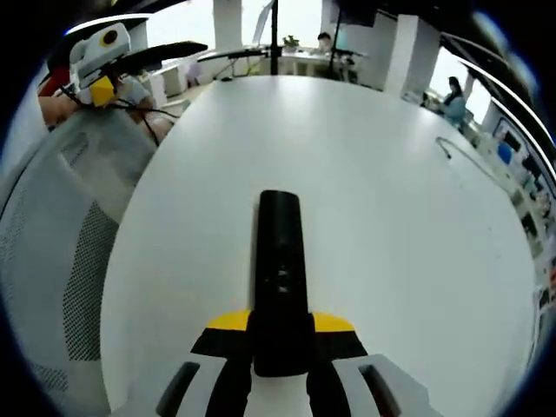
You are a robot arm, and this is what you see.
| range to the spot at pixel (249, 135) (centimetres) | 25 |
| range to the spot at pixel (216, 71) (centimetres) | 259 |
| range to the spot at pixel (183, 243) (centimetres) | 15 |
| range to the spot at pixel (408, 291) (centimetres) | 13 |
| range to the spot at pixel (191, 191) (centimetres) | 19 |
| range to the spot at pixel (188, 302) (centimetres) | 12 |
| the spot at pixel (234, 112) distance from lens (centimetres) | 30 |
